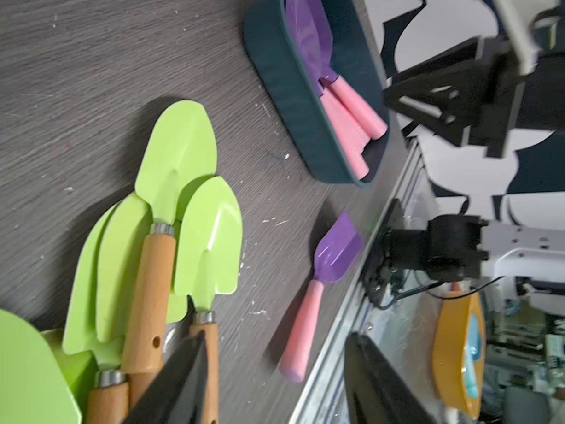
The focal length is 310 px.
**How much more must the gripper move forward for its fingers to be level with the dark teal storage box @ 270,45 in cm?**
25.6

**Should you shift left or right to be lined up with the purple-bladed toy shovel @ 340,245?**
right

**Tell me whether the dark teal storage box is above or below the gripper axis in the wrist view, and how far. I need it in cm. Count down as positive.**
-6.2

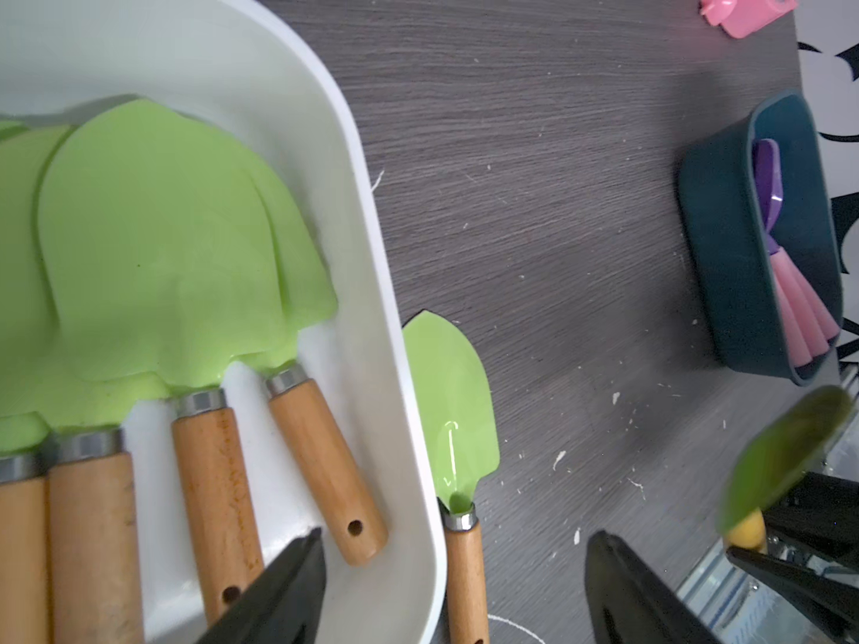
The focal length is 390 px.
**How much more must the gripper move forward for its fingers to be level with the lime-green blade @ 447,370 in cm?**
13.1

